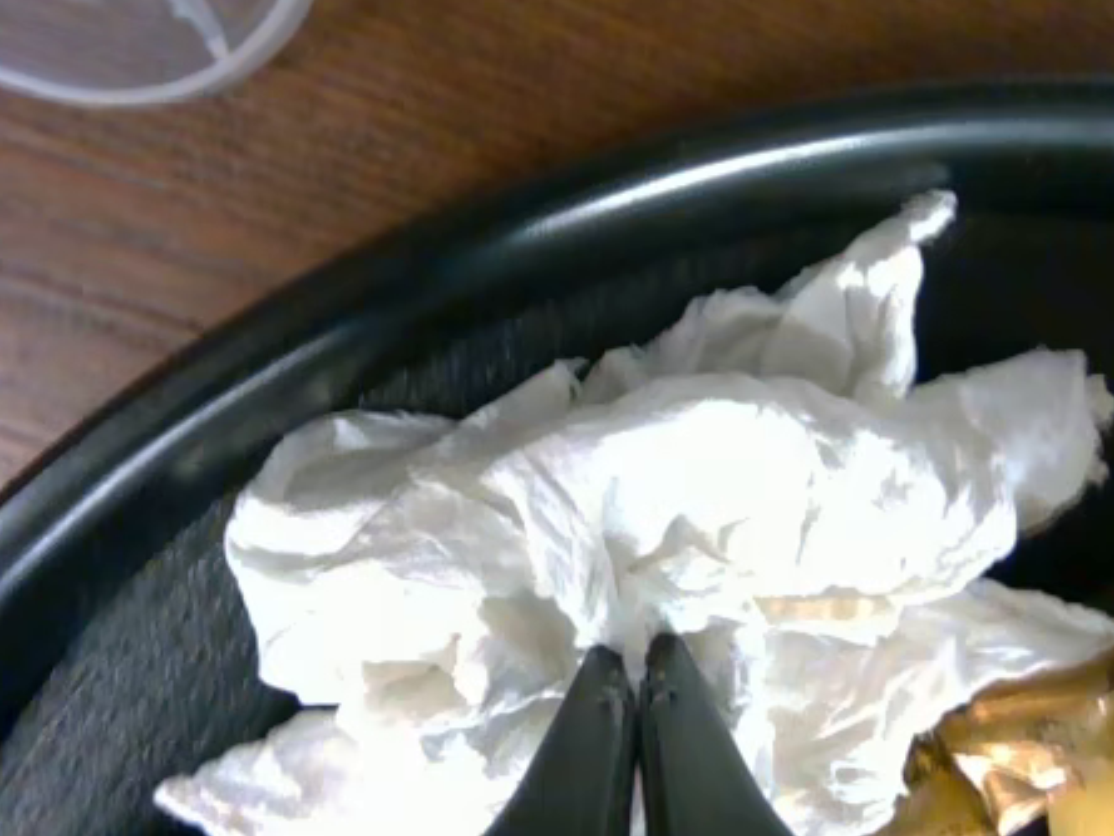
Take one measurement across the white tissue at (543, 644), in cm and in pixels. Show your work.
Physical size ~ 14.1 cm
Edge pixels: (158, 788), (1096, 440)
Size in the image = sqrt((1096 - 158)**2 + (788 - 440)**2) = 1000 px
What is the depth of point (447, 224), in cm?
9.0
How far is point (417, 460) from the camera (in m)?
0.100
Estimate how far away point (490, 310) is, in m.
0.100
